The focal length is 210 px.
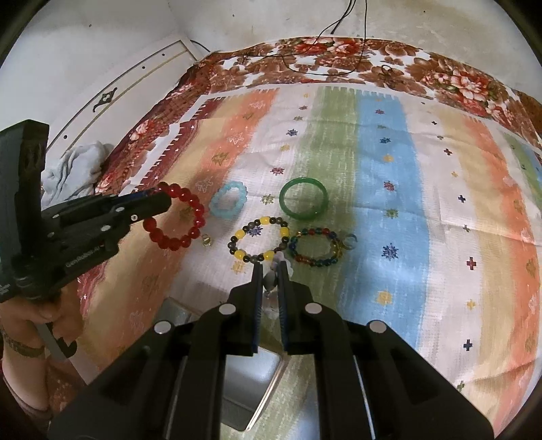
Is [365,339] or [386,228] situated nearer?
[365,339]

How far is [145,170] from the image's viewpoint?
1.532 ft

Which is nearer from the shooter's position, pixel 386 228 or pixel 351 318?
pixel 351 318

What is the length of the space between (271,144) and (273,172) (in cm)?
8.3

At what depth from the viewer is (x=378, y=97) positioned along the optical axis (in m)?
0.423

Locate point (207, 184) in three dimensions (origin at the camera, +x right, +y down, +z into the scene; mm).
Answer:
(-119, -65, 374)

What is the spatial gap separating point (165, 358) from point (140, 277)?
12.00 inches

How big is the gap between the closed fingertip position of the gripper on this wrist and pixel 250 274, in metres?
0.143

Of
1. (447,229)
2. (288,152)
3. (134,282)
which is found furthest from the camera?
(288,152)

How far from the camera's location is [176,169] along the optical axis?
433mm

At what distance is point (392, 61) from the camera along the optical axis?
502 mm

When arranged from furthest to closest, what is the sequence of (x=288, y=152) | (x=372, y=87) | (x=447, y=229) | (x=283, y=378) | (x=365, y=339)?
(x=372, y=87) > (x=288, y=152) > (x=447, y=229) > (x=283, y=378) > (x=365, y=339)

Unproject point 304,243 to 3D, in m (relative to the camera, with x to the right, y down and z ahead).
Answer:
(0.045, 0.032, 0.273)

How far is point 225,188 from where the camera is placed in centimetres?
35.8

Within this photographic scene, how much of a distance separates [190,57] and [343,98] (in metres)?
0.958

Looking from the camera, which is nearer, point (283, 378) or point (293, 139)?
point (283, 378)

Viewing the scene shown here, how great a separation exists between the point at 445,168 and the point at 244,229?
14.85 inches

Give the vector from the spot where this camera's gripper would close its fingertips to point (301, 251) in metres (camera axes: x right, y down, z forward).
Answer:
(0.039, 0.006, 0.138)

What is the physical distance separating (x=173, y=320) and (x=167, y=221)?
20.0 centimetres

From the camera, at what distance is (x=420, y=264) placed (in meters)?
0.214

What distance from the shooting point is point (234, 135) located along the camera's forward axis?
17.36 inches

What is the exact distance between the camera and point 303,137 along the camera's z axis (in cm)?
38.9

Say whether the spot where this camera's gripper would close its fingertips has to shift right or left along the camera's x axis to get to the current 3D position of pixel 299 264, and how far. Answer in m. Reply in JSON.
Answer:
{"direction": "right", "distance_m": 0.035}

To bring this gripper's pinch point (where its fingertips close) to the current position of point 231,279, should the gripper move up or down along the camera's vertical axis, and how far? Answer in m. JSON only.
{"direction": "down", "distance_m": 0.044}

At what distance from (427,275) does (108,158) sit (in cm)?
93.2

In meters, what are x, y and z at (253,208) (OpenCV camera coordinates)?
(-0.027, -0.016, 0.322)

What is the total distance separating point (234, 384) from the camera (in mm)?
186
